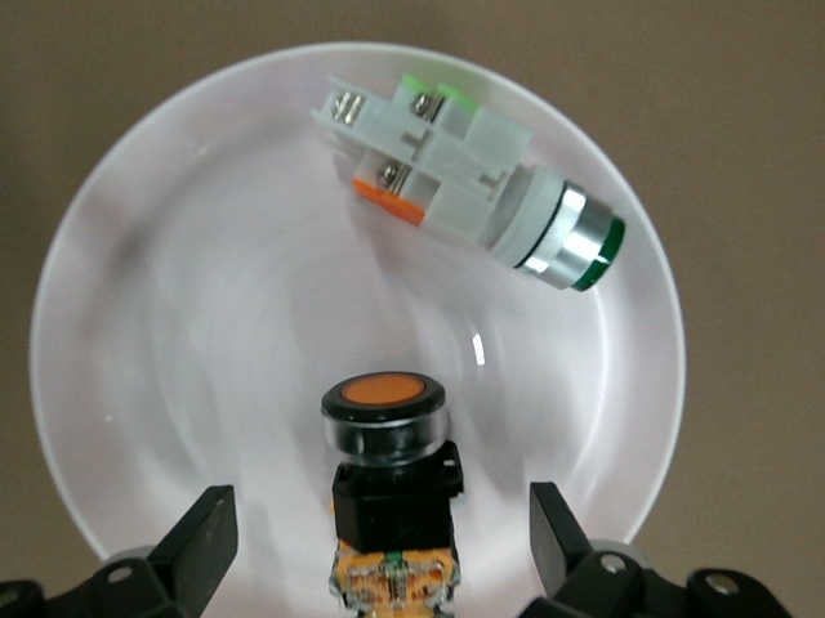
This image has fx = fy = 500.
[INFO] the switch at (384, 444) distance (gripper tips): 4 centimeters
